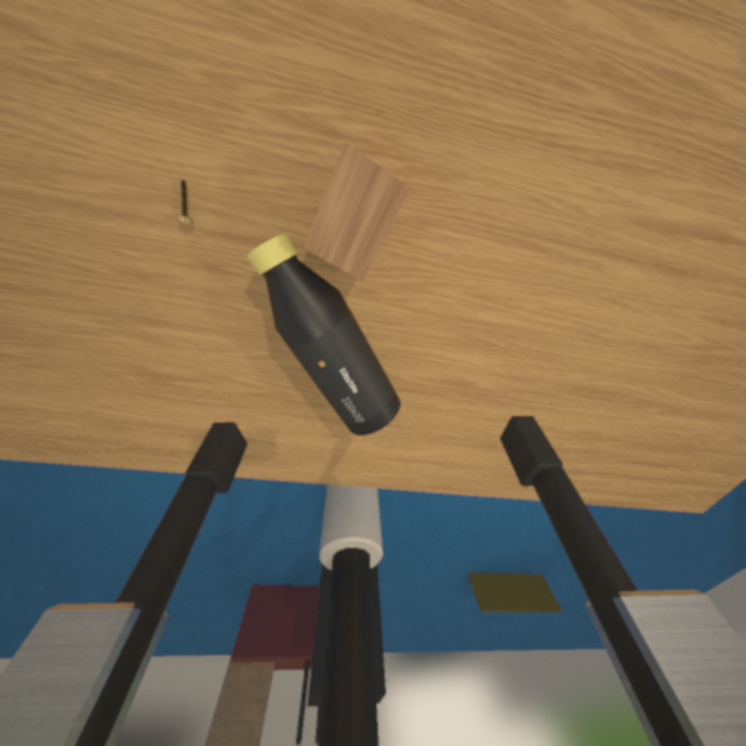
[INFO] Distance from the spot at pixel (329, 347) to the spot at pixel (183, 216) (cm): 13.3
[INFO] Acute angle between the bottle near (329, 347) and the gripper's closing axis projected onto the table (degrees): 64
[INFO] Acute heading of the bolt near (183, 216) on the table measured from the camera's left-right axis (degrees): 74
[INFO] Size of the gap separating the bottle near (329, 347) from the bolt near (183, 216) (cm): 4.9
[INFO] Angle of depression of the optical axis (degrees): 62
